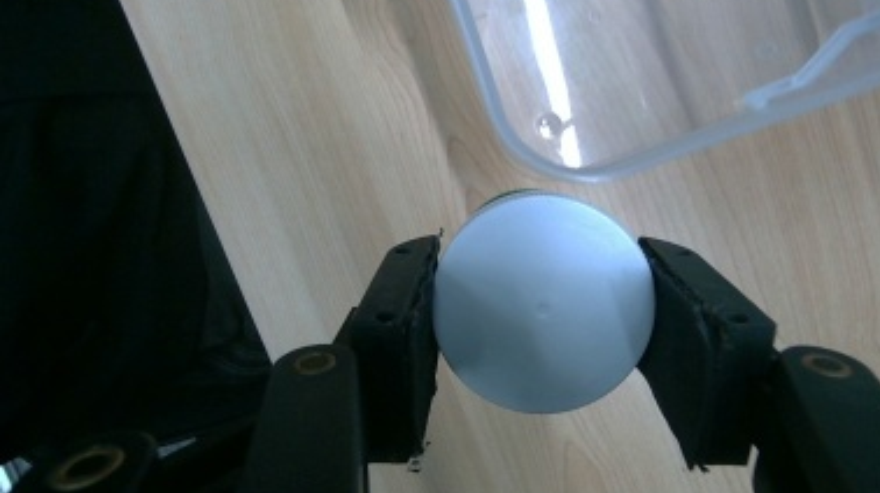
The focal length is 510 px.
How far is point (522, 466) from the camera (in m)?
0.28
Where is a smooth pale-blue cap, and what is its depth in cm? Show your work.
Position in the image: (543, 312)
Opposite edges: (543, 194), (543, 412)
Size in the image = 412 - 194 = 218 px
Actual size ~ 3.9 cm
Distance from the camera = focal length * actual size / size in the image = 510 * 3.9 / 218 = 9.1 cm
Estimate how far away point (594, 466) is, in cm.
27.7
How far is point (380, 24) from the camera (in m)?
0.26
